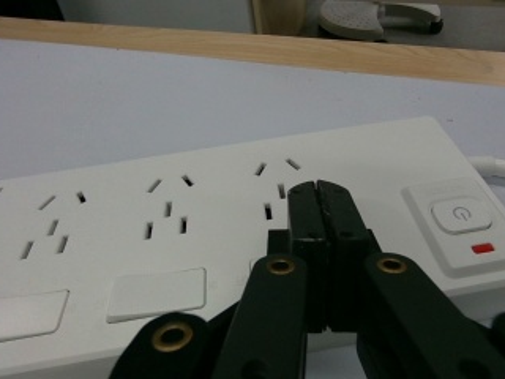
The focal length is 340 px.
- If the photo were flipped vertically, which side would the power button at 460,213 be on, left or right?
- Right.
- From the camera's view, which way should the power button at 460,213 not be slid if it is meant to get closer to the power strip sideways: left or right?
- Right.
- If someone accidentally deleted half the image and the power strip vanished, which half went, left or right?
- Left.
